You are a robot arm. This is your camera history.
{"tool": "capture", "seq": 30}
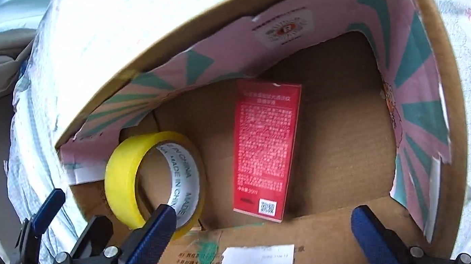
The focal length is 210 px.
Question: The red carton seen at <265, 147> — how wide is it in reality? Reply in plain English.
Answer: Approximately 1.5 in.

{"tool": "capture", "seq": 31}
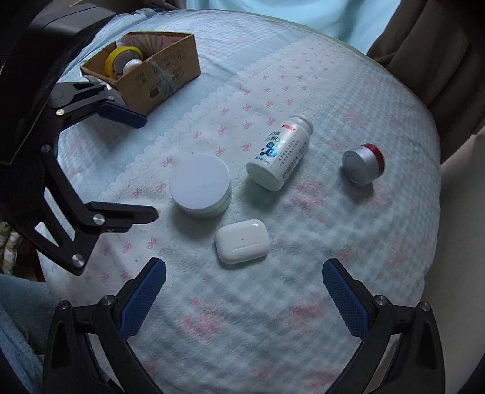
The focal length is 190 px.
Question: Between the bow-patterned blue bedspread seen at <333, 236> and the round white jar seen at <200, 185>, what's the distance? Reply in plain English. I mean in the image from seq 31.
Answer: I get 6.5 in.

